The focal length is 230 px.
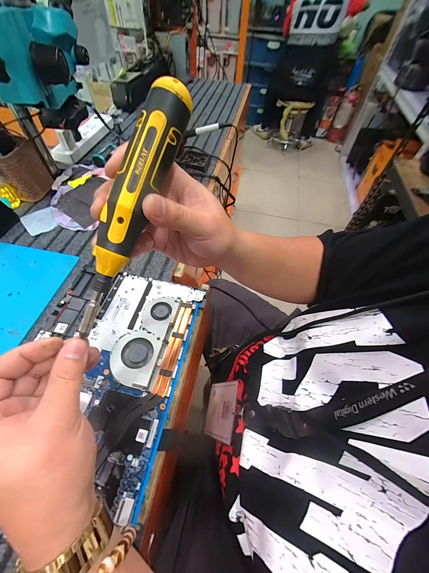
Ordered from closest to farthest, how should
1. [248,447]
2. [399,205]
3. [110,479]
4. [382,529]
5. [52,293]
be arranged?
[382,529] < [110,479] < [248,447] < [52,293] < [399,205]

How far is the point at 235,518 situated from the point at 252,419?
0.116 m

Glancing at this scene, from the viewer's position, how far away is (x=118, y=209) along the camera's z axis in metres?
0.180

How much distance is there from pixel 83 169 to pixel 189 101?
0.555 metres

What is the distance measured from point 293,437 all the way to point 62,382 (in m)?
0.248

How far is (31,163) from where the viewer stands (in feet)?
1.718

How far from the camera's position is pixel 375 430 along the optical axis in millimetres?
209

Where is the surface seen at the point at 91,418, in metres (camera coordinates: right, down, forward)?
(-0.160, 0.171, 0.301)

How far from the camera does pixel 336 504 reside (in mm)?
190

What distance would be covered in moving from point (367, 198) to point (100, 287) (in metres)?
1.649

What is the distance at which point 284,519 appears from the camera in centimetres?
21.9

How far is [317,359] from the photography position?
281 mm

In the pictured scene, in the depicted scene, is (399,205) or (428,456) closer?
(428,456)

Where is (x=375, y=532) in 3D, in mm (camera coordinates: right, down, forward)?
(112, 171, 162)

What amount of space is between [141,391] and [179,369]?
0.197ft

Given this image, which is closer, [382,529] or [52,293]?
[382,529]

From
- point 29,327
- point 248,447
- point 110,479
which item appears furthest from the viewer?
point 29,327

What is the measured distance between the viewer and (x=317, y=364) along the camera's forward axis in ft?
0.921

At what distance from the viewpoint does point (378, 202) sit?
1.299m

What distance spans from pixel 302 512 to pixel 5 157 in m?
0.738

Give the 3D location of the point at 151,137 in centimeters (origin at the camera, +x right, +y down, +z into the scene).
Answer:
(-4.8, -11.4, 17.7)

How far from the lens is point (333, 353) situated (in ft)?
0.866

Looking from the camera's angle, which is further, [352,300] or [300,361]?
[300,361]
